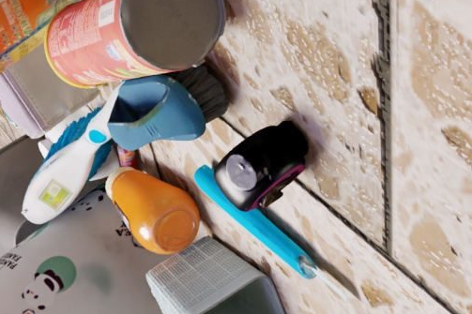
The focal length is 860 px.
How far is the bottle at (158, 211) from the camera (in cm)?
87.0
